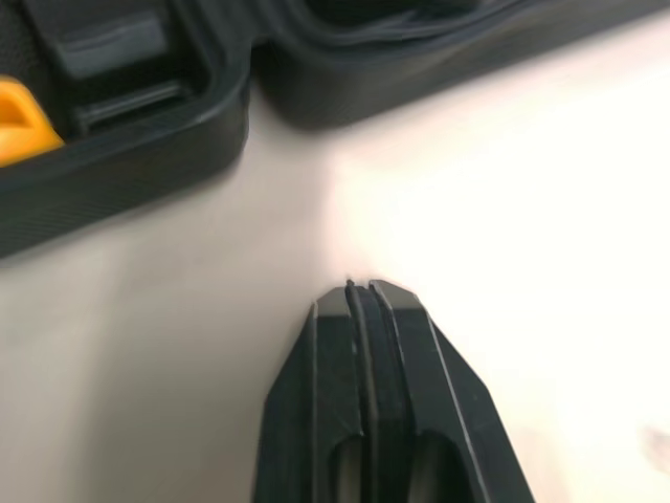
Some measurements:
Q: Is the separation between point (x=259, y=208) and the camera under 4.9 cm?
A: No.
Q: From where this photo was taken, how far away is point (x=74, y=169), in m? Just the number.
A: 0.075
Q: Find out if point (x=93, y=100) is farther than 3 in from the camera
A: Yes.
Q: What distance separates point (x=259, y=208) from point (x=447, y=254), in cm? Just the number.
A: 4.9
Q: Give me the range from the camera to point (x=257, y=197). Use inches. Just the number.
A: 4.1
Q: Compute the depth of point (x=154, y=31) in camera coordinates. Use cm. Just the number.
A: 9.5
